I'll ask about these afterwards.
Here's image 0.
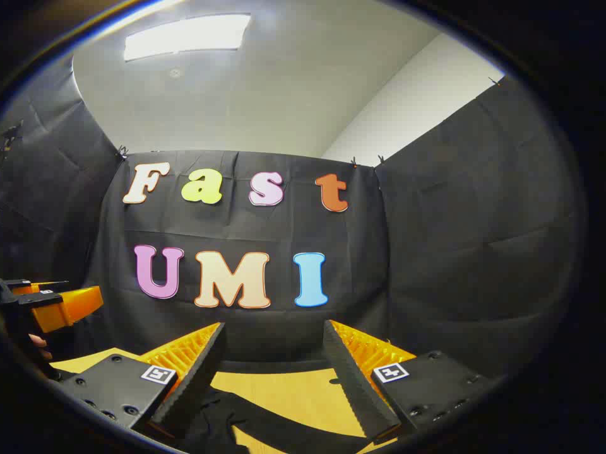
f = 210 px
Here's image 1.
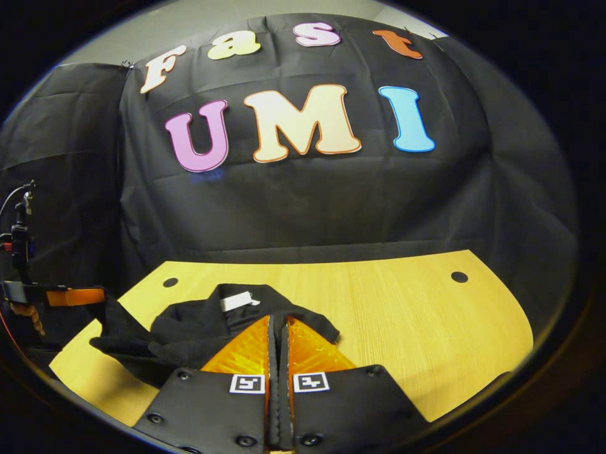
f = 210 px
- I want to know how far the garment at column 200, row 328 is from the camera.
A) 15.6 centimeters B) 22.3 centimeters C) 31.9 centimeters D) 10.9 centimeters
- C) 31.9 centimeters
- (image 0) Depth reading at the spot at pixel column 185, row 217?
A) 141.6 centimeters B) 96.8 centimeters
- B) 96.8 centimeters
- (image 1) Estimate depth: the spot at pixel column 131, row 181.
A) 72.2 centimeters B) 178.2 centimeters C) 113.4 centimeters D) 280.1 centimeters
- A) 72.2 centimeters
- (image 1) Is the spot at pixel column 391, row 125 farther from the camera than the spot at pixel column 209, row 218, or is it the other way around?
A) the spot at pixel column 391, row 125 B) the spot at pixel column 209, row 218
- B) the spot at pixel column 209, row 218
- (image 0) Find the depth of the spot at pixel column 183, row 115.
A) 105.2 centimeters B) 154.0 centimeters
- B) 154.0 centimeters
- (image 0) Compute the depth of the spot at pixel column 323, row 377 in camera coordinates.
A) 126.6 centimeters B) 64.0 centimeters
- B) 64.0 centimeters
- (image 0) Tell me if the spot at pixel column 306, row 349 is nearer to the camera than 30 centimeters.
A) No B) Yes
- A) No
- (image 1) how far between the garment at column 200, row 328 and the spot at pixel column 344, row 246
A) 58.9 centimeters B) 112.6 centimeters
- A) 58.9 centimeters
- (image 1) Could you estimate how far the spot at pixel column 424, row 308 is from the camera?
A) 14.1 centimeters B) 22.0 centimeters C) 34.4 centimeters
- C) 34.4 centimeters
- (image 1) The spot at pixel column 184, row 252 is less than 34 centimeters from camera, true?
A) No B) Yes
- A) No
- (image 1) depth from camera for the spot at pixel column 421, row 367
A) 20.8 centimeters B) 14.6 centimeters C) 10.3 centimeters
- A) 20.8 centimeters
